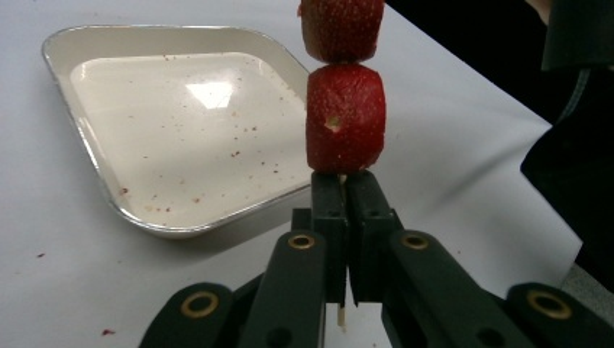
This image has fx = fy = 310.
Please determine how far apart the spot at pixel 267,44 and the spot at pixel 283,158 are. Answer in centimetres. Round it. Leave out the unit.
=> 11
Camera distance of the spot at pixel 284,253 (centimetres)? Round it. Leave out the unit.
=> 7
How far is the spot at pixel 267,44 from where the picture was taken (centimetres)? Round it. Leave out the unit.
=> 25
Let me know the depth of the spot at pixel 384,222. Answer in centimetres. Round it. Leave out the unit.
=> 7
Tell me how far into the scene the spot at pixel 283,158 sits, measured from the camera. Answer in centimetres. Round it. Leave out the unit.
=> 19
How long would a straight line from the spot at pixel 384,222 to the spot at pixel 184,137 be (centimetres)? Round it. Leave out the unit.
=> 13
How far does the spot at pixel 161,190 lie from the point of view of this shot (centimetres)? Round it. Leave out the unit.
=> 15
